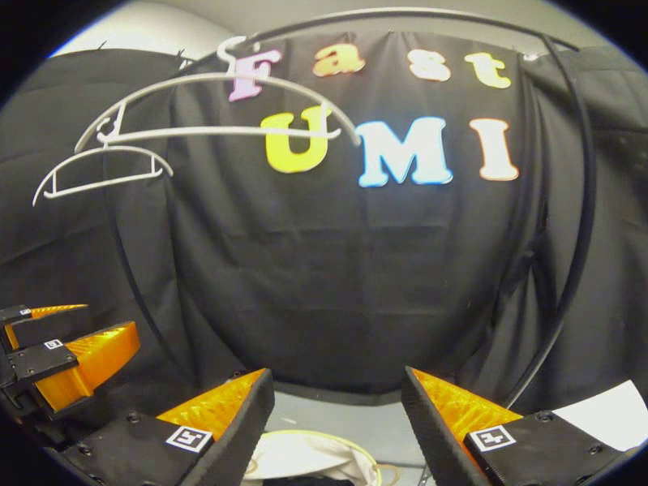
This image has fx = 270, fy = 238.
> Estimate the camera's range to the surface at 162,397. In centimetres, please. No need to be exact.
80 centimetres
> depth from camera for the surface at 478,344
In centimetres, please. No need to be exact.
96 centimetres
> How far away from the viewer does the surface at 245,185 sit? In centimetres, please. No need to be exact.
104 centimetres
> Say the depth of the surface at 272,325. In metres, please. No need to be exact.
1.04 metres
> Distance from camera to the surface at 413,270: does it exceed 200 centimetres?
no
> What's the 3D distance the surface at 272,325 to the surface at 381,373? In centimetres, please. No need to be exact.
54 centimetres
